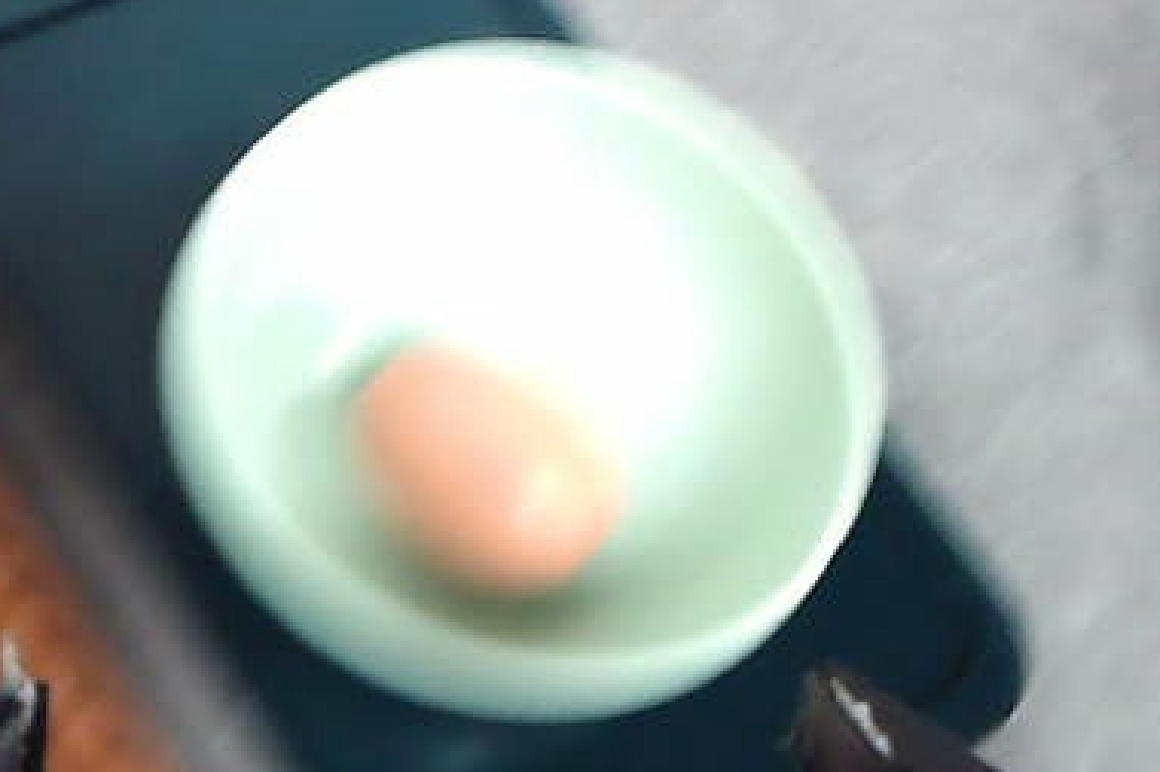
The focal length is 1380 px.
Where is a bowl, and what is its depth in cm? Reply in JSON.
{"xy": [532, 202], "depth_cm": 31.9}
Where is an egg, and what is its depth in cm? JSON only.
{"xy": [493, 477], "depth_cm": 31.3}
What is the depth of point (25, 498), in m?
0.299
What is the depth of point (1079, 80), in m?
0.394
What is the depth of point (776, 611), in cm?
25.9
